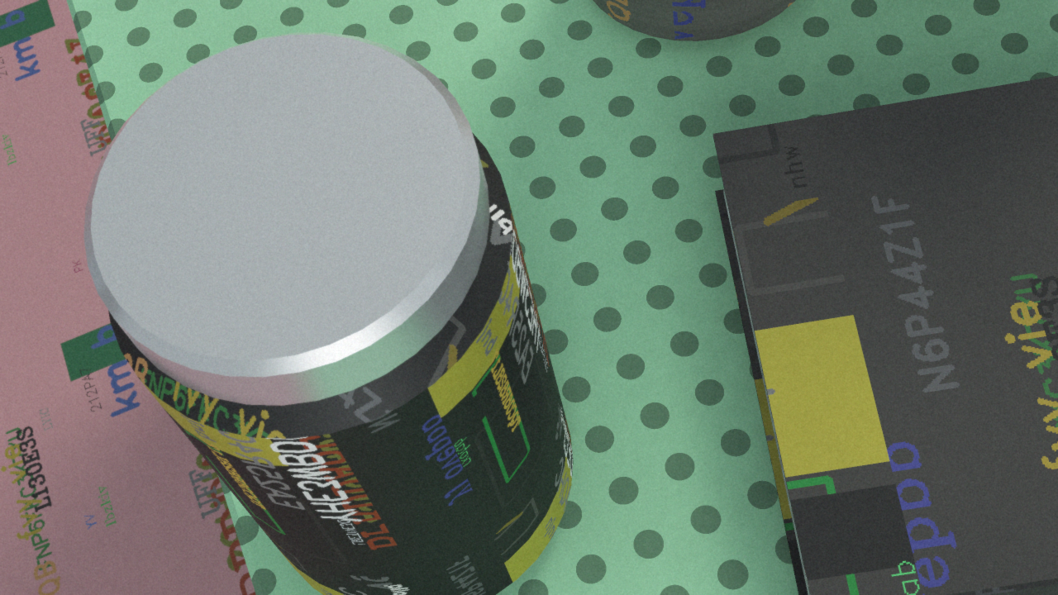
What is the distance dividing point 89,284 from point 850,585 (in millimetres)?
1080

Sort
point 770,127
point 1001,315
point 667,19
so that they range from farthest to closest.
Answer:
point 667,19
point 770,127
point 1001,315

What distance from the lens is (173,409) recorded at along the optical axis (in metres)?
0.27

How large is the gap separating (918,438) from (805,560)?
37 millimetres

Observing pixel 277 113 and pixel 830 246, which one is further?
pixel 830 246

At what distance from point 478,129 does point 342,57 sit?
0.15m

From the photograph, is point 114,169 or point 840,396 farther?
point 840,396

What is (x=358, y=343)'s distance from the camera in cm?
24.3

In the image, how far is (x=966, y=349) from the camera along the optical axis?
0.34 meters

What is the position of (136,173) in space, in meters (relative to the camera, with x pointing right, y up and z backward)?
(-0.067, 0.021, -0.263)

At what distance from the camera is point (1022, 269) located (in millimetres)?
348

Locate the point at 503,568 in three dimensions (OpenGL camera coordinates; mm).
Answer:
(-6, -60, -341)

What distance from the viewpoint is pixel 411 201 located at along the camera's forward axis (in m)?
0.25

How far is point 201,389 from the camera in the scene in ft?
0.83

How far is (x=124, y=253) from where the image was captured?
0.26m

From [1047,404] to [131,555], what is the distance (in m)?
0.96

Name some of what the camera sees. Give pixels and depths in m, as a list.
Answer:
- jar (337, 313): 0.245 m

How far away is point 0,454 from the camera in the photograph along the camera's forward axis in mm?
1236
